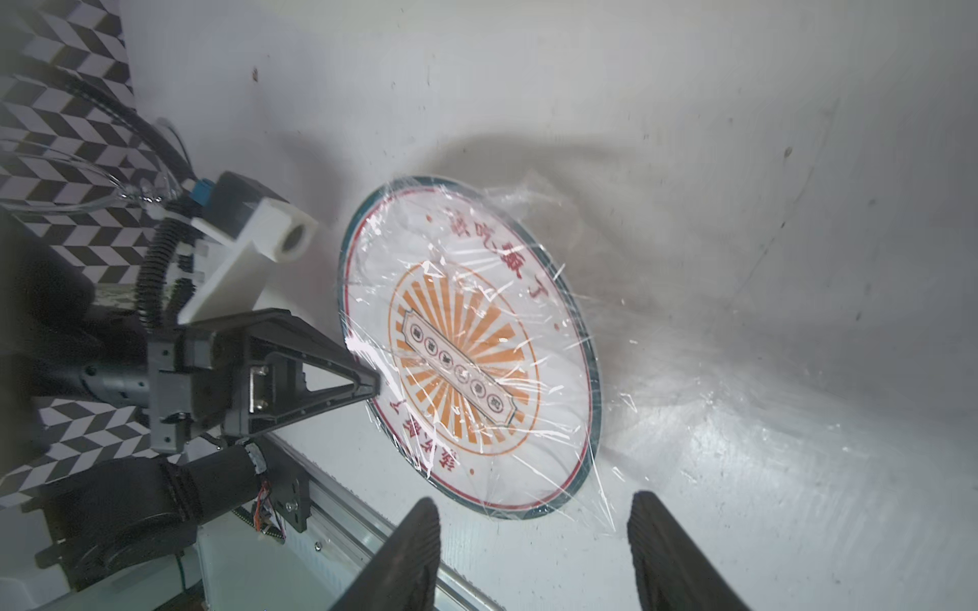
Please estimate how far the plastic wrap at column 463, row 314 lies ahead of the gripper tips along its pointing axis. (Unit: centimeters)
9.8 cm
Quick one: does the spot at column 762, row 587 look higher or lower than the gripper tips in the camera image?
lower
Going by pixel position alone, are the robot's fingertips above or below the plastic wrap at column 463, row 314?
below
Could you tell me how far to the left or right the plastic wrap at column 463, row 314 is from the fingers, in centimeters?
2.2 cm to the left
